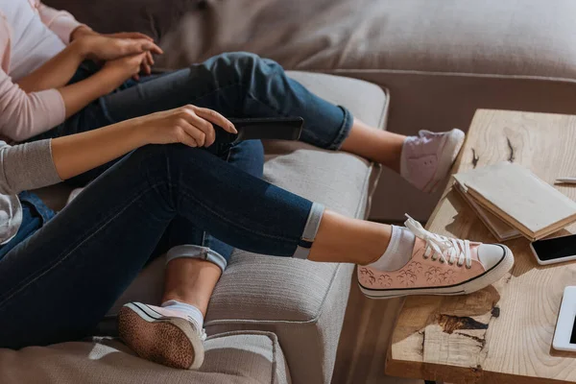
Out of the point at (465, 273) and the point at (73, 105), the one further from the camera is the point at (73, 105).
The camera sees the pink sneaker @ (439, 267) at a depth of 6.1 ft.
The segment joining the point at (197, 214) and the point at (465, 273) has a length of 1.5 ft.
The camera depth at the point at (197, 214) is 6.2 ft.
In this image, the depth of the point at (329, 279) is roughly 6.7 ft.
